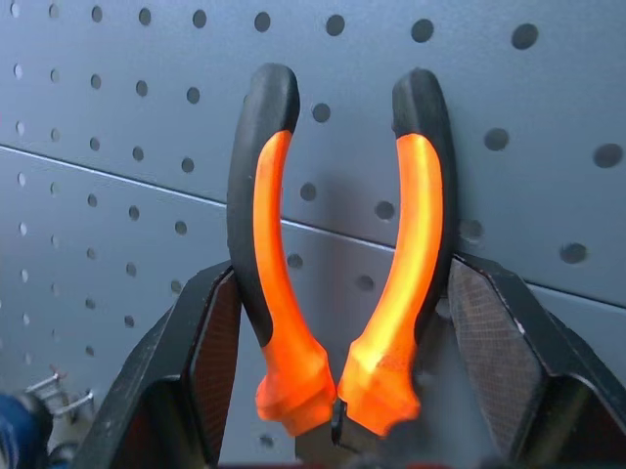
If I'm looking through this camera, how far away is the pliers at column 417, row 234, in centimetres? Its depth is about 9.3 cm.
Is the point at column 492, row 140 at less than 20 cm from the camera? Yes
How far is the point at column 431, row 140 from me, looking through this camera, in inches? Roughly 3.7 in from the viewpoint.
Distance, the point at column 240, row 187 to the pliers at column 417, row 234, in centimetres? About 4.3 cm apart.
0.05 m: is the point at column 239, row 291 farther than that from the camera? Yes
